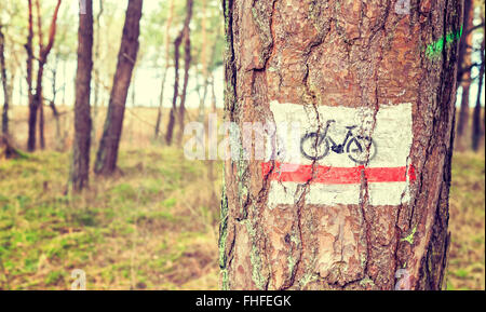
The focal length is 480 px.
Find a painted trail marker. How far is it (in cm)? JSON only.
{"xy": [341, 154], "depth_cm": 64.6}
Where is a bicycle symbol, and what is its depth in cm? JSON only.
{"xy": [347, 146], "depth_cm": 64.6}
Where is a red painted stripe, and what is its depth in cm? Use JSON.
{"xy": [336, 174], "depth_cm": 65.0}
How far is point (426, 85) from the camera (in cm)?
64.5
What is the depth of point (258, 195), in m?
0.685
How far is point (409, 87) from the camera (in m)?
0.636
